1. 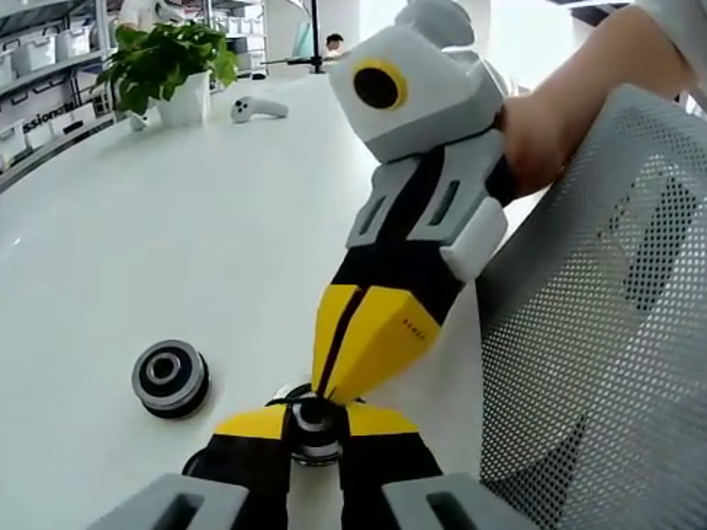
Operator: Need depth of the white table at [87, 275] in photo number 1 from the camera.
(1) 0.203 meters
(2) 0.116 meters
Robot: (1) 0.203 meters
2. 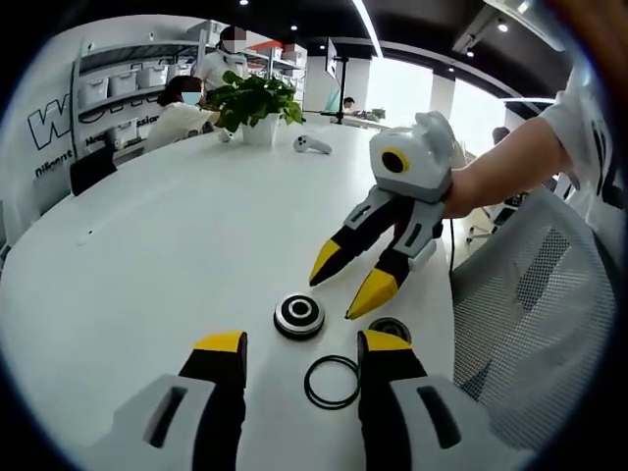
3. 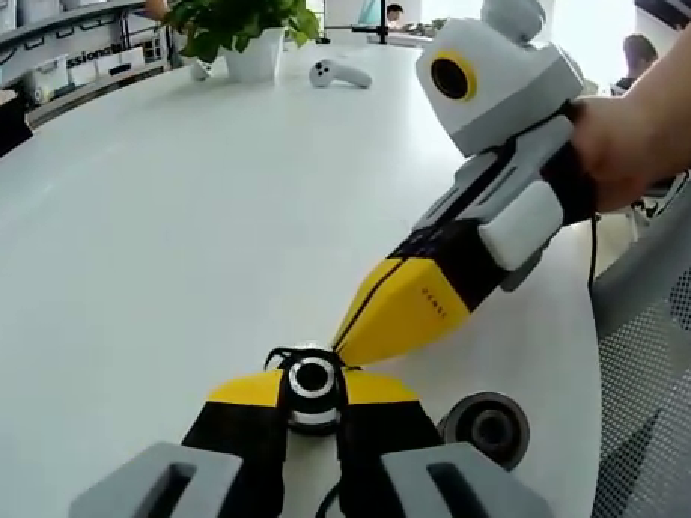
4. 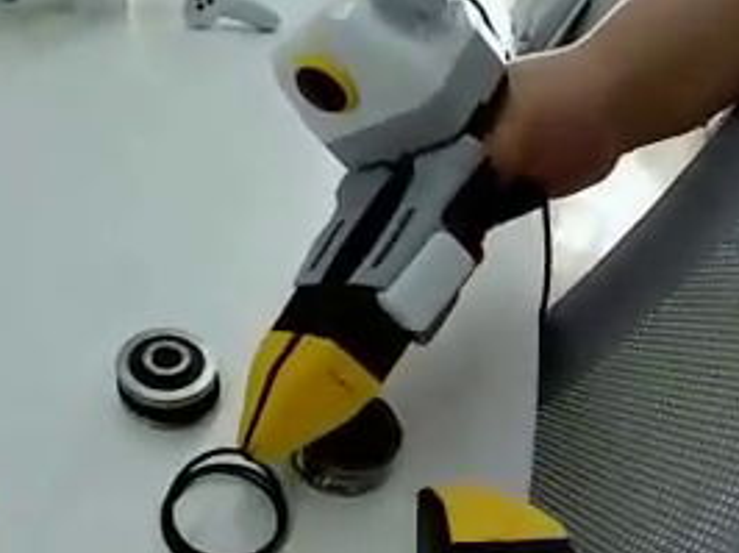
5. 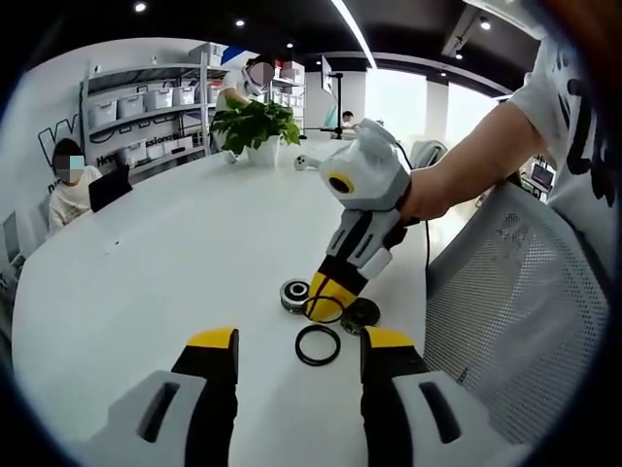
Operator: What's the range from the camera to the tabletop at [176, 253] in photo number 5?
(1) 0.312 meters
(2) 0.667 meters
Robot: (1) 0.312 meters
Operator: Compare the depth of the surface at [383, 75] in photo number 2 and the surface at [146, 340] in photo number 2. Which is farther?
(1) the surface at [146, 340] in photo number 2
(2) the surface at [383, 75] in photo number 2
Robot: (2) the surface at [383, 75] in photo number 2
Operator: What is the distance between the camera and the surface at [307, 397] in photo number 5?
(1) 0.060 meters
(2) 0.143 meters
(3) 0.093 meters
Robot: (2) 0.143 meters
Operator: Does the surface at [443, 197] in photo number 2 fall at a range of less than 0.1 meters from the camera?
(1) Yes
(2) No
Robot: (2) No
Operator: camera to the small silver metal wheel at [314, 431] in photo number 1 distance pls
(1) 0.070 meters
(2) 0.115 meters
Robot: (2) 0.115 meters
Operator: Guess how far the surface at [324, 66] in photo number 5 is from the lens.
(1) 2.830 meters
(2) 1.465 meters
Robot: (2) 1.465 meters
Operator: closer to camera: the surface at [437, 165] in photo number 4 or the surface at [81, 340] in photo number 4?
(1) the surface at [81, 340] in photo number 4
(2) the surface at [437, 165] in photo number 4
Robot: (2) the surface at [437, 165] in photo number 4
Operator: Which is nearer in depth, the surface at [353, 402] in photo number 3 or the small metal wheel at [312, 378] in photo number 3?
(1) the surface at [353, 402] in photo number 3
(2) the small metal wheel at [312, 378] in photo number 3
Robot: (1) the surface at [353, 402] in photo number 3
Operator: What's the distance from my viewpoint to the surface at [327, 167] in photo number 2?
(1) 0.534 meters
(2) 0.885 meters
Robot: (1) 0.534 meters
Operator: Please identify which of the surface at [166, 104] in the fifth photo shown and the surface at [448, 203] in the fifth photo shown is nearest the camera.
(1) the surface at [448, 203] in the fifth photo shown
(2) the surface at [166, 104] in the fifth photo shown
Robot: (1) the surface at [448, 203] in the fifth photo shown
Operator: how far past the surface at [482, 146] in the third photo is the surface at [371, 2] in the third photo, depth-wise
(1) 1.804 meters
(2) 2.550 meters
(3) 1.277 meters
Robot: (3) 1.277 meters
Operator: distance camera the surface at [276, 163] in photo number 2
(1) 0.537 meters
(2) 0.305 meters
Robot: (1) 0.537 meters
